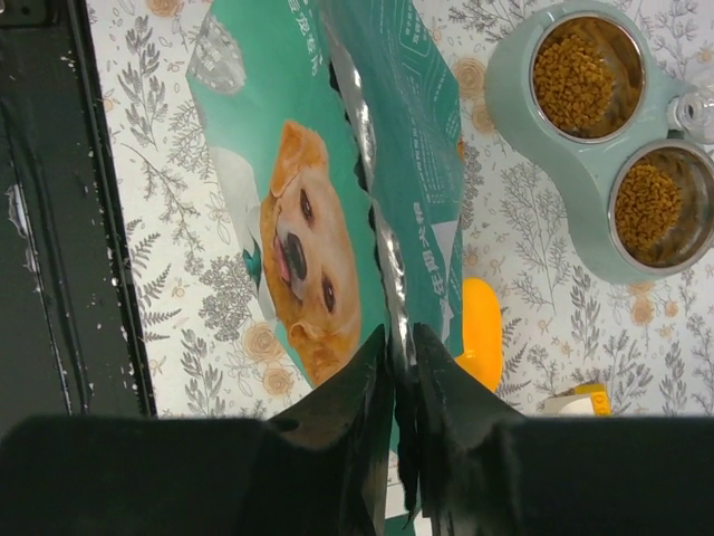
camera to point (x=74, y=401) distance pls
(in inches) 18.4
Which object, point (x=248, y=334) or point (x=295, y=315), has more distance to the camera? point (x=248, y=334)
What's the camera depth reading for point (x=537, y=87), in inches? 17.8
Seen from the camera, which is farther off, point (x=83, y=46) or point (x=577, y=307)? point (x=577, y=307)
